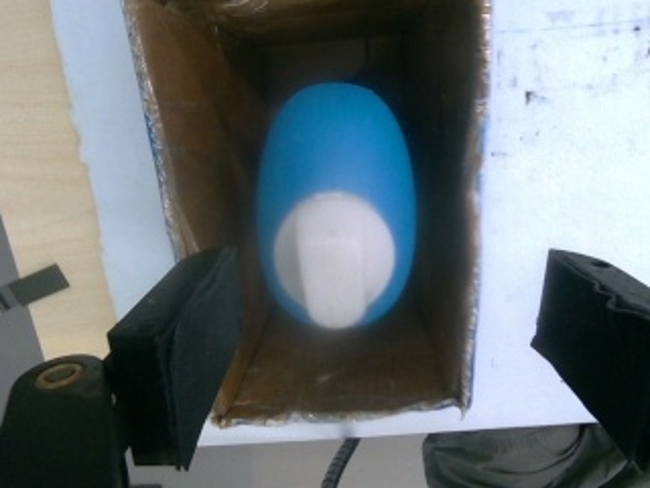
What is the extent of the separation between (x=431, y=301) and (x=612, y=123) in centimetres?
19.7

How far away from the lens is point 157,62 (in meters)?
0.140

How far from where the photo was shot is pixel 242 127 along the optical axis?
225 millimetres

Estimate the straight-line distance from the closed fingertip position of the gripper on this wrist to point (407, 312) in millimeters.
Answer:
133

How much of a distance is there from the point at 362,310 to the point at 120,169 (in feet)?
0.862

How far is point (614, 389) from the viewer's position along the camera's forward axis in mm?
75

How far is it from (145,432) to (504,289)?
297mm

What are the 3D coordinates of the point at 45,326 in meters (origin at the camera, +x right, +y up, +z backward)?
(-0.227, -0.067, -0.367)

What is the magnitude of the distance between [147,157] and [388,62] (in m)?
0.177

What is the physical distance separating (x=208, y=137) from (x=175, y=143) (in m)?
0.032

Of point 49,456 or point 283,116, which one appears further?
point 283,116

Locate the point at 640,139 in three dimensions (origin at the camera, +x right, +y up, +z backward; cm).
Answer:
(21.4, 7.1, -28.8)

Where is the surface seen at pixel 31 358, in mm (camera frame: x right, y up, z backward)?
(-713, -280, -1096)

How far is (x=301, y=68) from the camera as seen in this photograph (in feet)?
0.930

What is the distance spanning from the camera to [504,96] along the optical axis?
0.285 m

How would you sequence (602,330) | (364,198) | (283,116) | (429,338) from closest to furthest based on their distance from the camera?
(602,330) < (364,198) < (283,116) < (429,338)

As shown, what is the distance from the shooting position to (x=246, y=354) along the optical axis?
20.7 cm

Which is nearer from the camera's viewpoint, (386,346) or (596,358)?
(596,358)

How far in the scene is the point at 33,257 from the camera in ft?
1.151

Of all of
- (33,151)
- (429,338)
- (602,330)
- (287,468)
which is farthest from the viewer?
(287,468)

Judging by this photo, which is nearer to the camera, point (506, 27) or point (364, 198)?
point (364, 198)

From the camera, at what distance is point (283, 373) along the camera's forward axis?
0.651ft

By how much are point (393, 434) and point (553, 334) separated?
0.988 feet

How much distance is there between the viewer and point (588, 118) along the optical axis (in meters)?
0.286

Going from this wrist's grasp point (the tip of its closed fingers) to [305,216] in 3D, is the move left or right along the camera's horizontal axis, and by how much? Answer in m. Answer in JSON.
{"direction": "left", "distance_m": 0.019}

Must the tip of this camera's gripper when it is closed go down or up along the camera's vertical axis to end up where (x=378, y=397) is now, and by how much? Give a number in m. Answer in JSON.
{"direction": "down", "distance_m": 0.053}

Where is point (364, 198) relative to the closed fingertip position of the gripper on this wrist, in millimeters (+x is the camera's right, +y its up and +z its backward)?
(-3, 20, -11)
